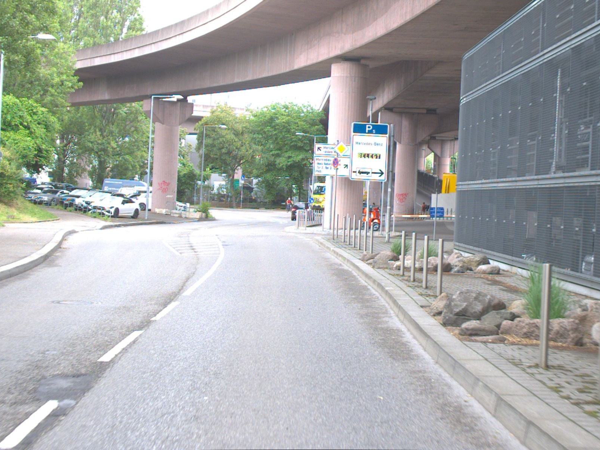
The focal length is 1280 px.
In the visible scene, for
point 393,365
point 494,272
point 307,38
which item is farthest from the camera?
point 307,38

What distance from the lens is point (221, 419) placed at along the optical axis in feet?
30.4

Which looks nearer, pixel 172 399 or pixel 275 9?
pixel 172 399

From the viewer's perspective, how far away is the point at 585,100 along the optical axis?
24.1m

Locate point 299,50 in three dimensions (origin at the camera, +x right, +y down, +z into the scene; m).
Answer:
(-0.06, -10.38, 77.05)

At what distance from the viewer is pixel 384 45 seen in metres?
61.0

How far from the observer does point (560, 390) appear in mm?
9975

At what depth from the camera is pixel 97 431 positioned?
8.64 metres

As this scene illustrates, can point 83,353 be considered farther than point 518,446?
Yes

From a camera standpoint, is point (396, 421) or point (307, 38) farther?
point (307, 38)

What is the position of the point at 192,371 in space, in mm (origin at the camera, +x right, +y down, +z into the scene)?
(-990, 1335, 11800)

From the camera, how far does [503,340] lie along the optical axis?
13260mm

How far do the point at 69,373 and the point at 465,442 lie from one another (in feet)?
14.2

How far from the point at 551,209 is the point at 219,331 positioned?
12.7 m

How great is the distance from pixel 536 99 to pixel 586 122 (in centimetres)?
505

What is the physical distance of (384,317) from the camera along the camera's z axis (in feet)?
59.2

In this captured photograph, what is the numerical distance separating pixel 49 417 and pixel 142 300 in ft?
35.6

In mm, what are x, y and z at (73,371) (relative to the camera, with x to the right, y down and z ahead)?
(-2065, 1329, 11740)

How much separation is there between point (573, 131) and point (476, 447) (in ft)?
57.7

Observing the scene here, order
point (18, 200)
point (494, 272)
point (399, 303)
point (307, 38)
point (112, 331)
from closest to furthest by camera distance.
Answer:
point (112, 331) < point (399, 303) < point (494, 272) < point (18, 200) < point (307, 38)

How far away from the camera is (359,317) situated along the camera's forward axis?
1793cm

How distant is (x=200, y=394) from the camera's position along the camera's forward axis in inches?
407

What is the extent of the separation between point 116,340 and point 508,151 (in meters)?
19.7
